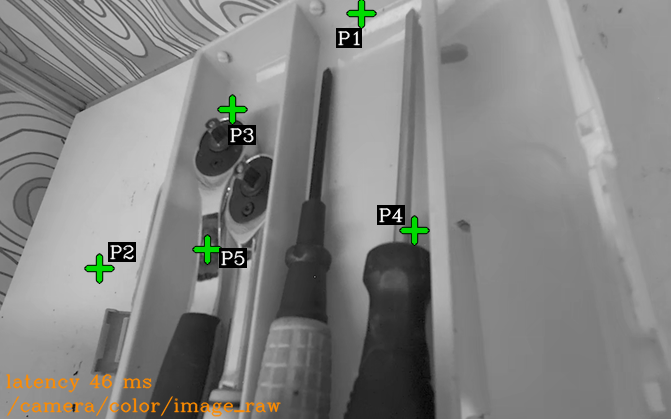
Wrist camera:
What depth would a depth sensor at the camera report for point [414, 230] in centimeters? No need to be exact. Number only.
13
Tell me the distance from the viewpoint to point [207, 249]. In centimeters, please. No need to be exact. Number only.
16
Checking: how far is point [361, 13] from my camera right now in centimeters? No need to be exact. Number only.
19
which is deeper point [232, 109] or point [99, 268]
point [99, 268]
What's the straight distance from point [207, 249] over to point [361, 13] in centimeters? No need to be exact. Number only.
13
